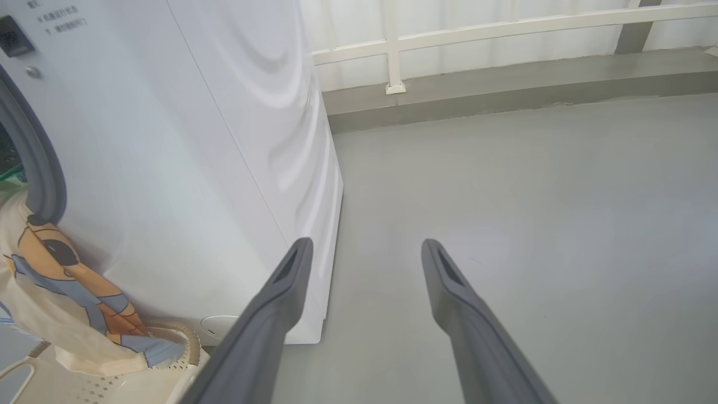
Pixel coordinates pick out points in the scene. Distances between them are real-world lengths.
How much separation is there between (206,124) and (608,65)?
130.0 cm

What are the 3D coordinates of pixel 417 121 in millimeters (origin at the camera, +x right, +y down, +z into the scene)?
(210, -377, 993)

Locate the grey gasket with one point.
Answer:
[42,156]

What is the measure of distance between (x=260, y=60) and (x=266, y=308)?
0.337m

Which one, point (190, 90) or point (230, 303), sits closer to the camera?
point (190, 90)

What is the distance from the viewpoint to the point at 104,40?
0.150 metres

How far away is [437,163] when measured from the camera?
0.799 m

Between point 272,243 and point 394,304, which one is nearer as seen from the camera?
point 272,243

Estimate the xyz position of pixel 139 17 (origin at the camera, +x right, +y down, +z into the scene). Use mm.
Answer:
(-133, -126, 158)

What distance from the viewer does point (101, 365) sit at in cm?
34.0

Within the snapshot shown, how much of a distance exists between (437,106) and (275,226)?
843 millimetres

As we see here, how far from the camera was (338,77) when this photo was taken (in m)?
1.108

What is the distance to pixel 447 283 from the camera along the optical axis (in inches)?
3.24

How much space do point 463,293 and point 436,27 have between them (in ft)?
3.694

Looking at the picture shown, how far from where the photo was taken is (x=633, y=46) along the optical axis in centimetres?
95.1

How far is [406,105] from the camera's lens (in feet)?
3.149

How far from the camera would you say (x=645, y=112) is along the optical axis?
789 millimetres

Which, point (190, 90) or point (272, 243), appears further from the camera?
point (272, 243)
